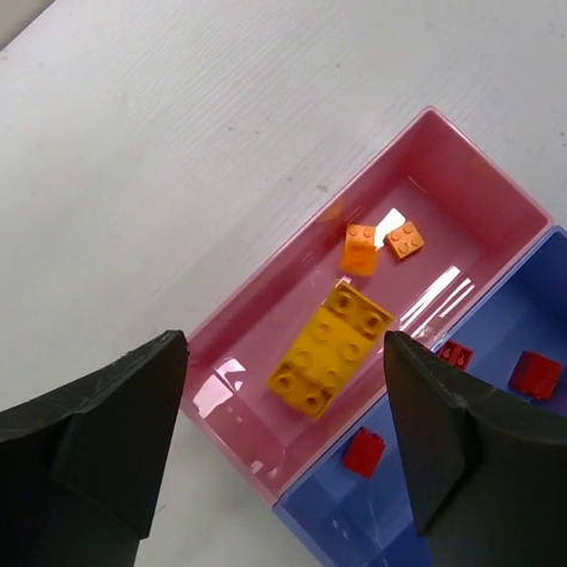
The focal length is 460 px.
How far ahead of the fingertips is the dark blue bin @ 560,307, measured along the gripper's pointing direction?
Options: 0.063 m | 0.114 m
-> 0.063 m
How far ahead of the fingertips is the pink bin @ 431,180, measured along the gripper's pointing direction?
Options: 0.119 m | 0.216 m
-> 0.119 m
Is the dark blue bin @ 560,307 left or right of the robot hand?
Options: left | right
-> right
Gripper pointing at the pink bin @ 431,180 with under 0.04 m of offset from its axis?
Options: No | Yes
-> No
